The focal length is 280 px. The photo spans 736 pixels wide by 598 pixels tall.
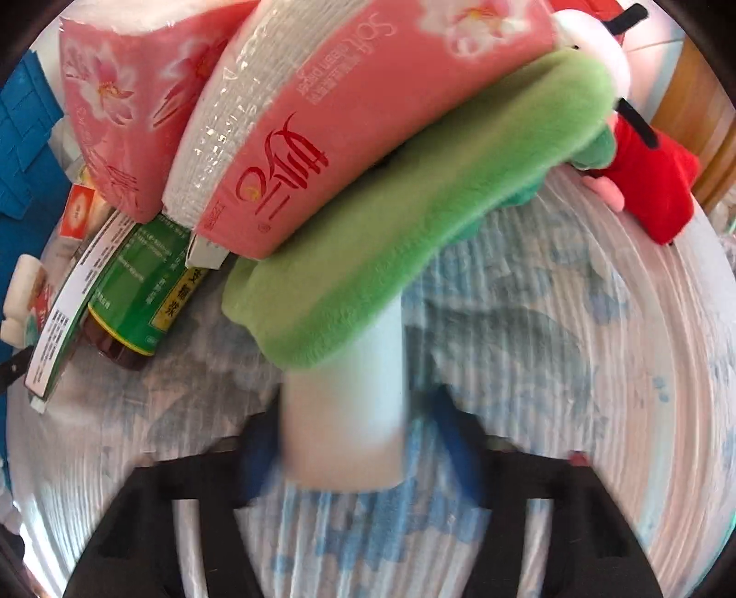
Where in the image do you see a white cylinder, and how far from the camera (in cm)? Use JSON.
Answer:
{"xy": [345, 405], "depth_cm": 8.9}

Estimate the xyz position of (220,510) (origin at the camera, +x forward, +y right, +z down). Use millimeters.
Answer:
(51, -36, 49)

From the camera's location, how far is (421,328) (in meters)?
0.138

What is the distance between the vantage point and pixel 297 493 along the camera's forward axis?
0.111 m

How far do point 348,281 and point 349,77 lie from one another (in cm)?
4.8

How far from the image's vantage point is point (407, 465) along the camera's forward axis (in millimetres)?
115

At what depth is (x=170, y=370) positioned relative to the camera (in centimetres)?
13.5

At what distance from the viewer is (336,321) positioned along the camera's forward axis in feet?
0.239

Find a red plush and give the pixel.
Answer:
[653,184]

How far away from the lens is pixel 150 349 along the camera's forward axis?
4.81 inches

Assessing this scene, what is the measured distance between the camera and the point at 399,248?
63 millimetres

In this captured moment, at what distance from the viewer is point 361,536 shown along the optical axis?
0.102 meters

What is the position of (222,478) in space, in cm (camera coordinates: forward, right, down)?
(6.2, -3.9, 4.6)

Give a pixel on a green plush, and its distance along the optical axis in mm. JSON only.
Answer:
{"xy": [414, 203], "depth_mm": 60}

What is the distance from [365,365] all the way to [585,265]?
167 millimetres

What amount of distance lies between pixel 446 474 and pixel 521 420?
0.045 meters

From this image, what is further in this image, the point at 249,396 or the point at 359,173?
the point at 249,396

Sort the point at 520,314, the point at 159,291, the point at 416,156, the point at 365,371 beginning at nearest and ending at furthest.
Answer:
the point at 416,156
the point at 365,371
the point at 159,291
the point at 520,314

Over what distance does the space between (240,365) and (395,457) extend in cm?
9.0

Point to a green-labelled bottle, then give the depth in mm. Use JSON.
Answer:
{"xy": [138, 285], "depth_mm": 108}

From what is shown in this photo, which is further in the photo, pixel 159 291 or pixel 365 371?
pixel 159 291
